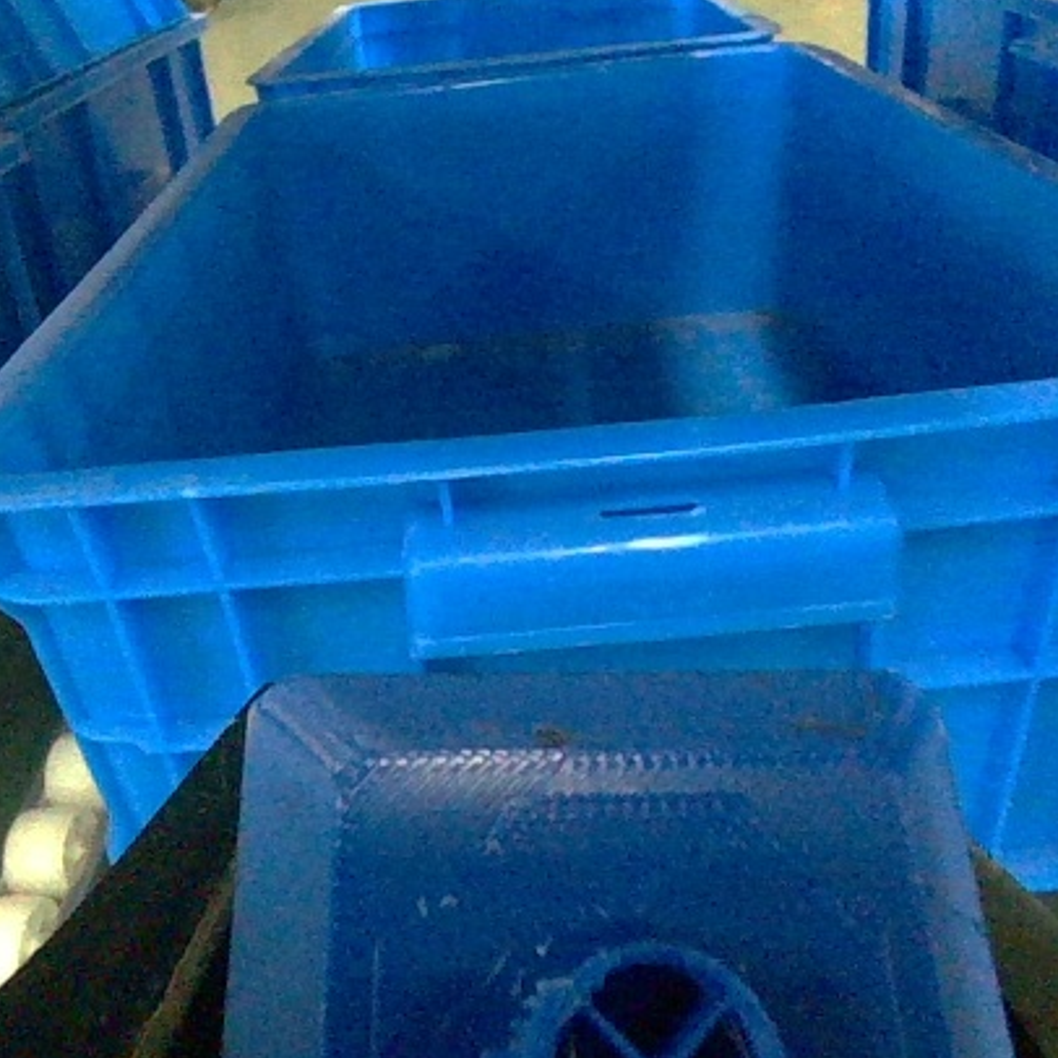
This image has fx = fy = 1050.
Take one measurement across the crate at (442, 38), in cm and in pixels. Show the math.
Actual size ≈ 32.2 cm
Endpoints: (277, 58), (730, 5)
Size in pixels = sqrt((730 - 277)^2 + (58 - 5)^2) = 456 px
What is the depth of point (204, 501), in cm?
21.8
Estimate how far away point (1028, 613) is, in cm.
24.1
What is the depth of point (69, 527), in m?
0.226
